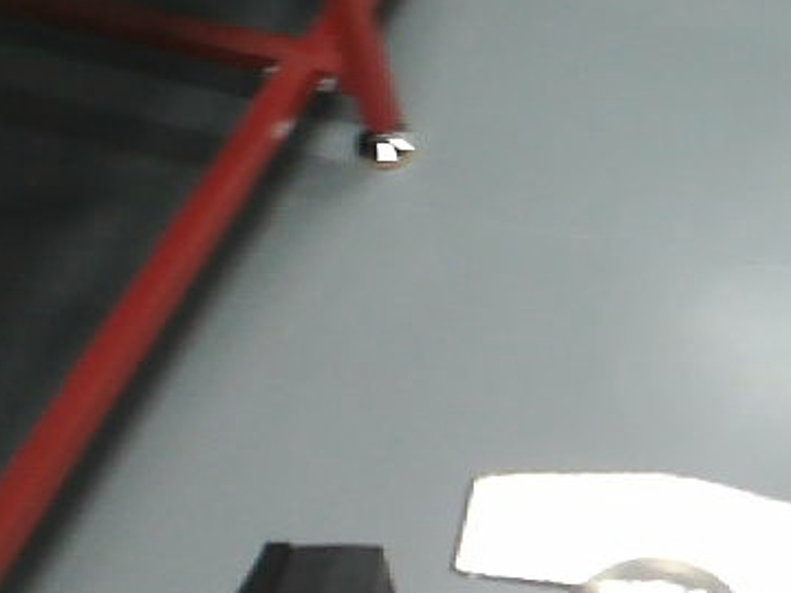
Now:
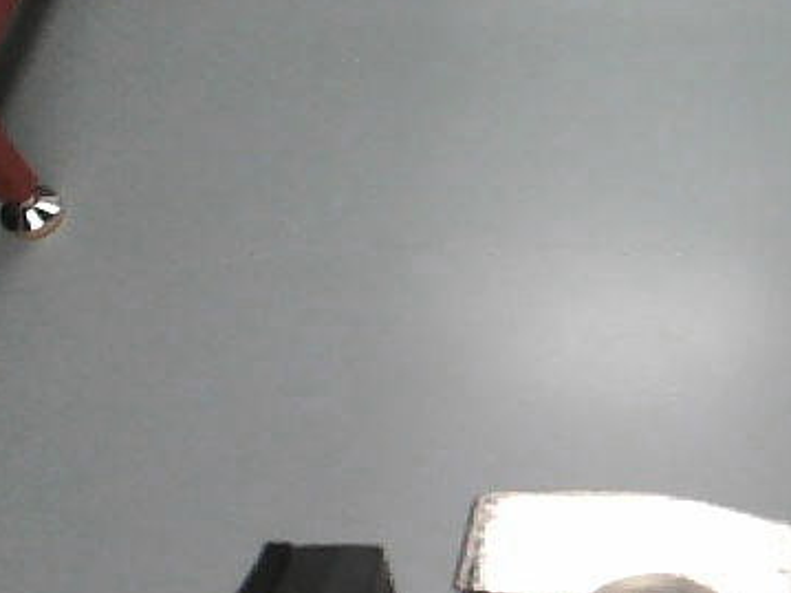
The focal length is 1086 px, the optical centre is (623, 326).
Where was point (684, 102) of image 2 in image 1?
[782, 107]
